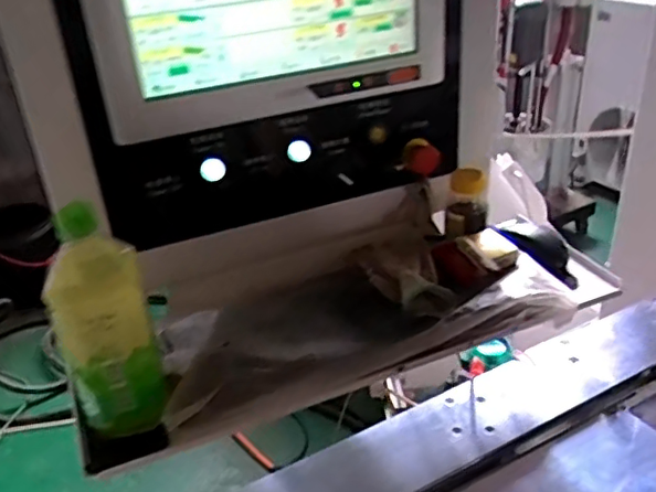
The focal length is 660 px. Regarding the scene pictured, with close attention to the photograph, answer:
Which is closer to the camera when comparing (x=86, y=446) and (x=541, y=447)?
(x=86, y=446)

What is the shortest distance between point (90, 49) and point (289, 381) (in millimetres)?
390

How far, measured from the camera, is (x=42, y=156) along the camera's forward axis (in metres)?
0.693

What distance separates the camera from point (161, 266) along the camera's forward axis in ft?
3.063

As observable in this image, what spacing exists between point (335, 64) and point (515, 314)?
0.367m

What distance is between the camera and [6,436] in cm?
205.7

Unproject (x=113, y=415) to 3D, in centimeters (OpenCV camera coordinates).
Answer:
(-19.8, 15.6, 60.9)

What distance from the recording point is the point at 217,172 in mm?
780

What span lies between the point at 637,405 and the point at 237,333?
0.573 meters

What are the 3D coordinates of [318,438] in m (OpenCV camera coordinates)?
(-0.030, 0.618, 2.115)

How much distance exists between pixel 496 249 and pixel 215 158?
38.2 centimetres

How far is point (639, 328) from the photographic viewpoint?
1.005m

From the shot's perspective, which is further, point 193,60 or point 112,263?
point 193,60

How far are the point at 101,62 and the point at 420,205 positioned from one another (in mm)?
458

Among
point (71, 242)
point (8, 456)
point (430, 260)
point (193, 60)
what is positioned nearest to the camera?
point (71, 242)

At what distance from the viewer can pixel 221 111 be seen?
82.5 centimetres

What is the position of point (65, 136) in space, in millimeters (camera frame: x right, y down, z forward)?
(-276, -116, 694)

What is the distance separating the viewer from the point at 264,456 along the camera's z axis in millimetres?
2035

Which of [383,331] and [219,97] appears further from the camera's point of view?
[219,97]

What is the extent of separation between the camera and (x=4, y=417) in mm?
2172

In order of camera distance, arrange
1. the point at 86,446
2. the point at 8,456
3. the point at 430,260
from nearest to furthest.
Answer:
the point at 86,446 < the point at 430,260 < the point at 8,456

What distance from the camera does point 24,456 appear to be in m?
2.002

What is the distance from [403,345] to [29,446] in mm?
1723
